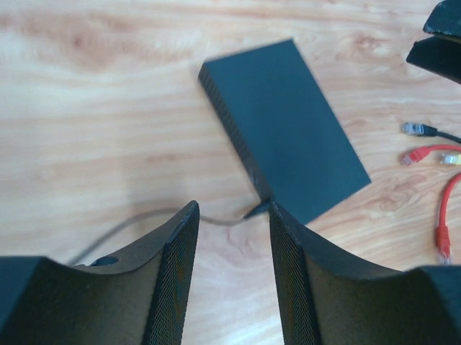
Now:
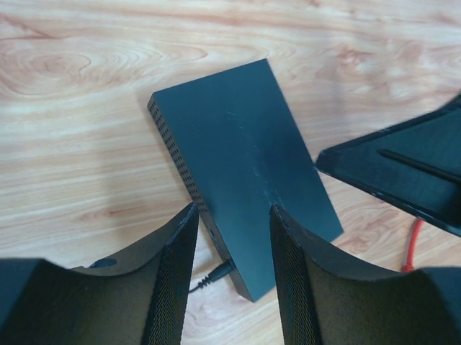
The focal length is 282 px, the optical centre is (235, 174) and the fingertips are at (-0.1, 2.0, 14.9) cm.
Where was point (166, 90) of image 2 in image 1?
[214, 61]
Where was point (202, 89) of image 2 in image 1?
[242, 60]
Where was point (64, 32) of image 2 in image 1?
[134, 24]
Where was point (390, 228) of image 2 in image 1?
[419, 192]
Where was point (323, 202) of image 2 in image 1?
[352, 161]
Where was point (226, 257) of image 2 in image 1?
[267, 195]
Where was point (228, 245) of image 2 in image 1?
[268, 182]
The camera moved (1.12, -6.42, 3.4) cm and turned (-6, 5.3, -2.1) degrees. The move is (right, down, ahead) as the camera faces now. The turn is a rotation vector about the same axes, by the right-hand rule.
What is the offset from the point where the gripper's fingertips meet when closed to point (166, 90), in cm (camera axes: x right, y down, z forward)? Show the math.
Match in image 1: (214, 61)
Lens distortion: small
Without the rotation = (214, 61) rotated by (6, -5.3, 2.1) degrees = (191, 22)
Parallax in y = 22 - 90 = -68 px
Pixels from centre = 22 - 174 = -152 px
Depth = (focal length * move down - pixels from centre * move ahead) / parallax = (282 * (-6.42) - (-152) * 3.4) / (-68) = (-1810.44 - (-516.8)) / (-68) = -1293.64 / (-68) = 19.0 cm
Right of the camera = (x - centre x) * depth / focal length = (166 - 235) * 19.0 / 282 = -4.6 cm
Down from the camera = (y - centre y) * depth / focal length = (90 - 174) * 19.0 / 282 = -5.7 cm
Offset = (right, down, depth) - fingertips = (-4.6, -5.7, 19.0) - (-0.1, 2.0, 14.9) = (-4.5, -7.7, 4.1) cm
Would the fingertips close on that exact spot? no
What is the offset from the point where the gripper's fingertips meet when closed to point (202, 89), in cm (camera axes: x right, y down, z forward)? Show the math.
Match in image 1: (242, 60)
Lens distortion: small
Without the rotation = (242, 60) rotated by (6, -5.3, 2.1) degrees = (221, 24)
Parallax in y = 24 - 89 = -65 px
Pixels from centre = 24 - 174 = -150 px
Depth = (focal length * move down - pixels from centre * move ahead) / parallax = (282 * (-6.42) - (-150) * 3.4) / (-65) = (-1810.44 - (-510)) / (-65) = -1300.44 / (-65) = 20.0 cm
Right of the camera = (x - centre x) * depth / focal length = (202 - 235) * 20.0 / 282 = -2.3 cm
Down from the camera = (y - centre y) * depth / focal length = (89 - 174) * 20.0 / 282 = -6.0 cm
Offset = (right, down, depth) - fingertips = (-2.3, -6.0, 20.0) - (-0.1, 2.0, 14.9) = (-2.2, -8.0, 5.1) cm
Would the fingertips close on that exact spot? no
